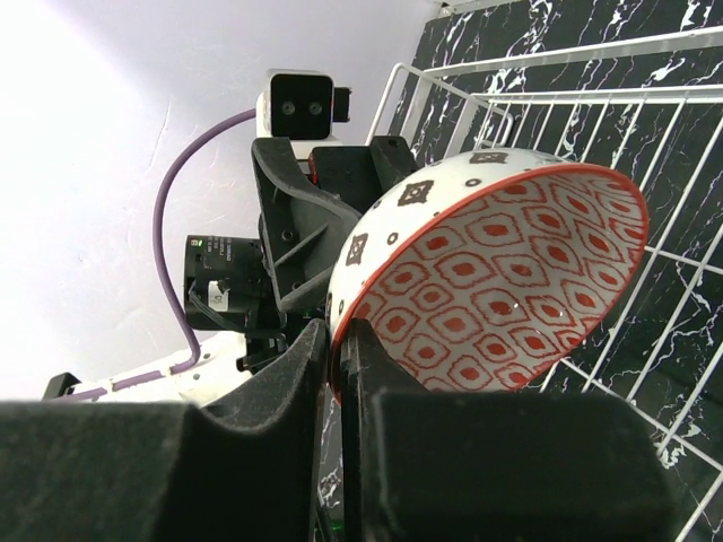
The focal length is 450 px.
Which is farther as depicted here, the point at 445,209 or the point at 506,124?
the point at 506,124

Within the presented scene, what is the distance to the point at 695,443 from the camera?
0.828 ft

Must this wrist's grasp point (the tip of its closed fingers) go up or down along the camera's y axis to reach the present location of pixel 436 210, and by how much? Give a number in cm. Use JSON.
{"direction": "up", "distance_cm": 3.3}

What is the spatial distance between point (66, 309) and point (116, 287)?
0.280ft

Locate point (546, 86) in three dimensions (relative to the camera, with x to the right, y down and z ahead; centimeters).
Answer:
(17.4, -17.9, 41.8)

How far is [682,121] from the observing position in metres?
0.29

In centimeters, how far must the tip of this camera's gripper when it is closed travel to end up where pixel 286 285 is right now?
8.9

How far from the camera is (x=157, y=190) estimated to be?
0.68m

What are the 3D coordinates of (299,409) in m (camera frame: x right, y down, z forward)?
(-0.012, 0.025, 0.082)

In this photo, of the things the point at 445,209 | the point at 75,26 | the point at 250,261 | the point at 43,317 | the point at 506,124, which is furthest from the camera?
the point at 43,317

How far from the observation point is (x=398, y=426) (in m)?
0.04

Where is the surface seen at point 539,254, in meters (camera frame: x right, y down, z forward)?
(0.073, -0.008, 0.182)

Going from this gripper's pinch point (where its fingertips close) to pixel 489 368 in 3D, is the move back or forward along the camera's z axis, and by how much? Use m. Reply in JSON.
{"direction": "forward", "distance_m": 0.044}

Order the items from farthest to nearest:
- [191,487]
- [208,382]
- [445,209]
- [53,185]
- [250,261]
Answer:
[53,185], [208,382], [250,261], [445,209], [191,487]

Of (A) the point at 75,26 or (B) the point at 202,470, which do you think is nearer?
(B) the point at 202,470

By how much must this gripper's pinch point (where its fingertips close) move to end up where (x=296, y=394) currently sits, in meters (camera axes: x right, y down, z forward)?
(-0.004, 0.005, -0.068)

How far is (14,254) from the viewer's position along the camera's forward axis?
650mm

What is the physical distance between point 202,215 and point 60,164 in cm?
20.3

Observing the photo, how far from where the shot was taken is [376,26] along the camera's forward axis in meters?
0.68

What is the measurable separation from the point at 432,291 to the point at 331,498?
55.5 cm

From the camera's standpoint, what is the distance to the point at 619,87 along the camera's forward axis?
0.35 meters

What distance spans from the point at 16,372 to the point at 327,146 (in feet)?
2.44

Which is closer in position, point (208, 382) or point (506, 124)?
point (208, 382)

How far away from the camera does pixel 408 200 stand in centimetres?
12.2

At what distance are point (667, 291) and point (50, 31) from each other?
73.1 centimetres

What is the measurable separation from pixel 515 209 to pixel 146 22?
625 mm

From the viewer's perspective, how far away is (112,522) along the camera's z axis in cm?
2.8
